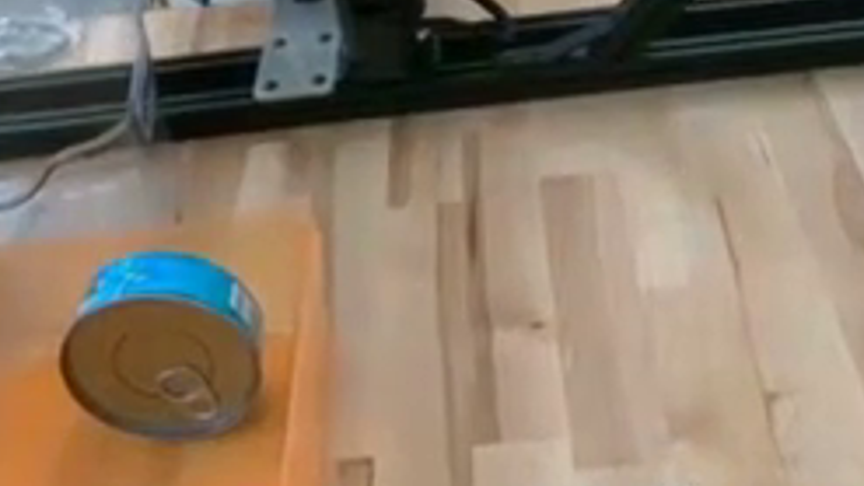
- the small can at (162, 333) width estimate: 8 cm.
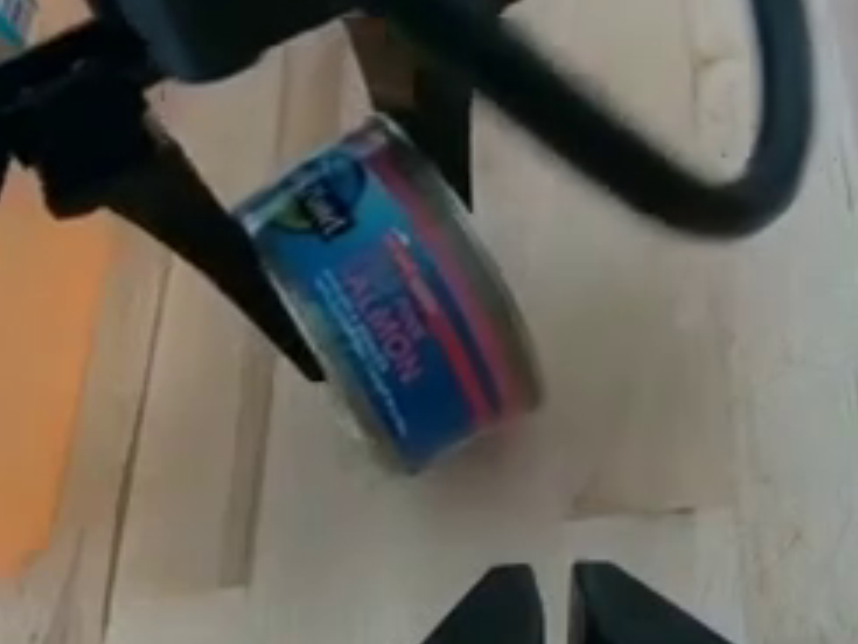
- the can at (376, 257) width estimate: 4 cm.
